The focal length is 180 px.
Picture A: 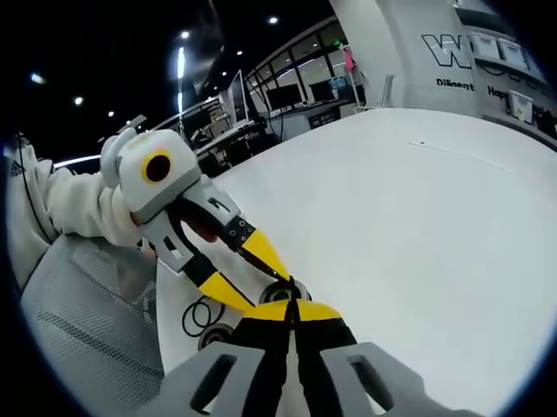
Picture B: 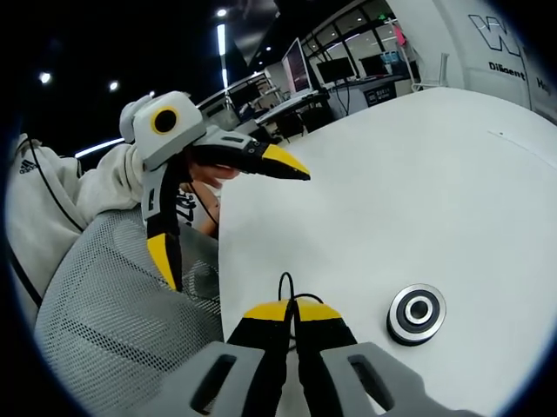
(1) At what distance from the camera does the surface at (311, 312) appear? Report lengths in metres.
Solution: roughly 0.08 m
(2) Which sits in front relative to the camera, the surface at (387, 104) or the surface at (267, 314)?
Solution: the surface at (267, 314)
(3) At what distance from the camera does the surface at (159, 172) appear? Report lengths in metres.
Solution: roughly 0.15 m
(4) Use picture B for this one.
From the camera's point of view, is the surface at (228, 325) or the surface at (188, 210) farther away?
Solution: the surface at (188, 210)
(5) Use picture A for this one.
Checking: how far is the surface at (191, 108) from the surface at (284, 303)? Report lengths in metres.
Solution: roughly 6.12 m
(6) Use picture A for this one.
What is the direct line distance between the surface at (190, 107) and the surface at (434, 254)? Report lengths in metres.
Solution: roughly 6.18 m
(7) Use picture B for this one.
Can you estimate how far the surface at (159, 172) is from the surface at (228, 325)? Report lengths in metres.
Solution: roughly 0.17 m
